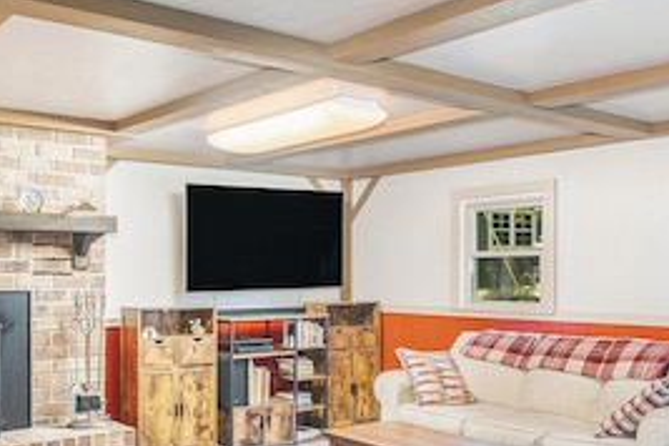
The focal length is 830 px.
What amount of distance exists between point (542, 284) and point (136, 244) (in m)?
2.95

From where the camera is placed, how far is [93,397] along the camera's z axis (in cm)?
483

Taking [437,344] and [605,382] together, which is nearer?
[605,382]

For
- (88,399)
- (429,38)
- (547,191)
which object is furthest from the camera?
(547,191)

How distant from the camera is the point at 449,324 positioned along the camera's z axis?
21.2ft

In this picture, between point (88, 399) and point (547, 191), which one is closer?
point (88, 399)

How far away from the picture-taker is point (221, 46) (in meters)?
3.07

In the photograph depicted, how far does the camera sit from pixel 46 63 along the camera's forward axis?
150 inches

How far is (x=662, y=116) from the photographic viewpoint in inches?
193

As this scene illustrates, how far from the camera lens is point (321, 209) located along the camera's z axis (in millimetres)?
7069

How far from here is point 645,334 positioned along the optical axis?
5167 mm

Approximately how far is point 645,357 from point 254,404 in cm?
281

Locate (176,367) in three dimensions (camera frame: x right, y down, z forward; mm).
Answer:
(-1106, 1023, 5772)

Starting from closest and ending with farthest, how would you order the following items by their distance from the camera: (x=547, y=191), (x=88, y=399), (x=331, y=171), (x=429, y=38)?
(x=429, y=38) < (x=88, y=399) < (x=547, y=191) < (x=331, y=171)

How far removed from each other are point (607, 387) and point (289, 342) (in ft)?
8.20

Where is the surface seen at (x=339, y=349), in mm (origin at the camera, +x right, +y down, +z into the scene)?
(44, 1047, 6705)

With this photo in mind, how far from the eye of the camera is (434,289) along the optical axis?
6615mm

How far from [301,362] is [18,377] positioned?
2.42m

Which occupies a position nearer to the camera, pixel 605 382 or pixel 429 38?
pixel 429 38

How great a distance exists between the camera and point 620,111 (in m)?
4.82

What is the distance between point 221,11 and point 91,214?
94.8 inches

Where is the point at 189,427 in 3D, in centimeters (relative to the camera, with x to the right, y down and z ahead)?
(-103, 146, 578)

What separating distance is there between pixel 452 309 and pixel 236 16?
12.9 feet
